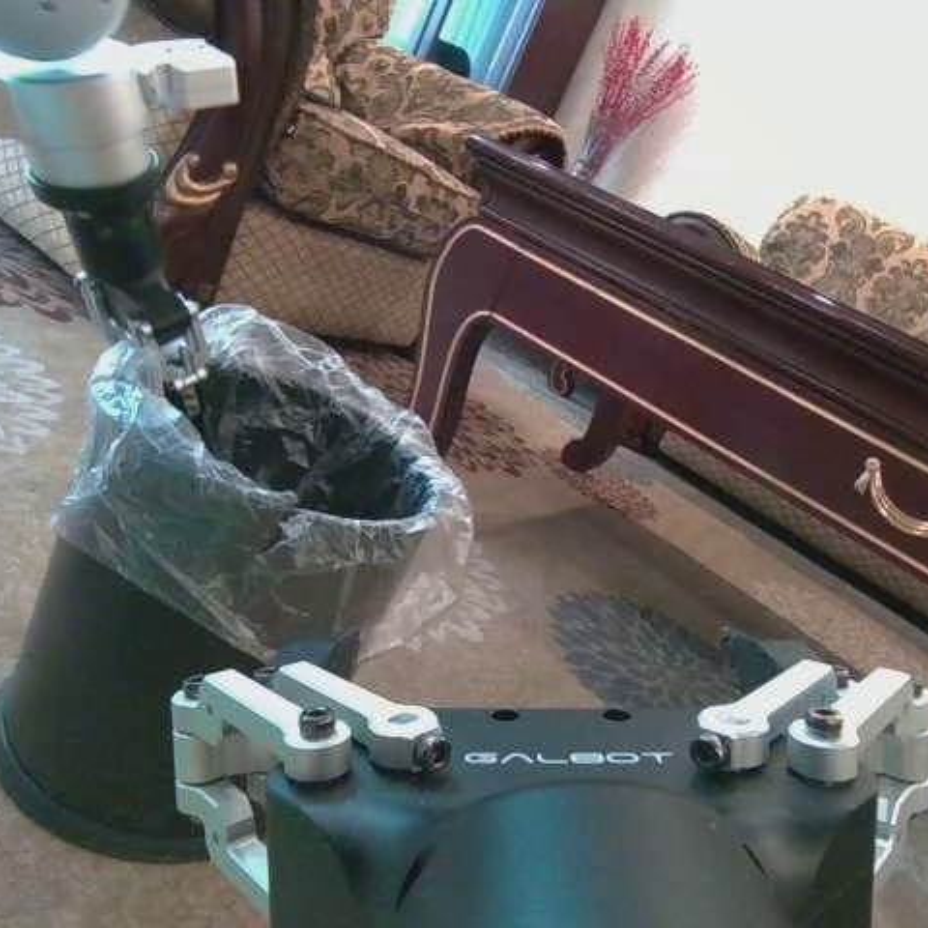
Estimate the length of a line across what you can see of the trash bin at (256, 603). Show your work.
Real size ≈ 20.5 cm
Edges: (57, 545), (393, 644)
Apparent size = √((393 - 57)² + (644 - 545)²) = 350 px
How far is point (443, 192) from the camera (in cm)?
153.4
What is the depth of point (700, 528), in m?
1.786
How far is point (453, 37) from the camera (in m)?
3.152
